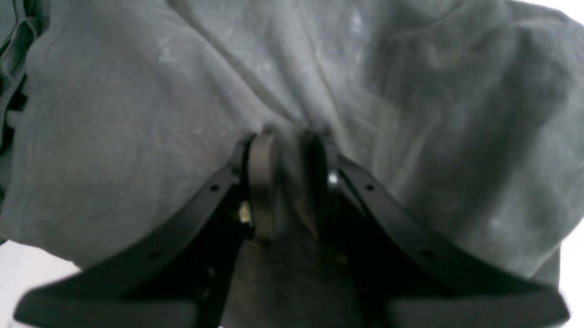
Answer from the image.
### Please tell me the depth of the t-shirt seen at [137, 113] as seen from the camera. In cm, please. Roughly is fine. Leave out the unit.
11

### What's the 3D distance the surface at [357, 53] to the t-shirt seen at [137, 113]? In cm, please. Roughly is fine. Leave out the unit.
10

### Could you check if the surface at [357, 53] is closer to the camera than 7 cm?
nope

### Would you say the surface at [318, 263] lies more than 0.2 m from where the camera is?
nope

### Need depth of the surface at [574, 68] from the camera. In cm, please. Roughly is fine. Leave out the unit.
9

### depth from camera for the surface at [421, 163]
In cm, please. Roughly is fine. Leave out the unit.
10

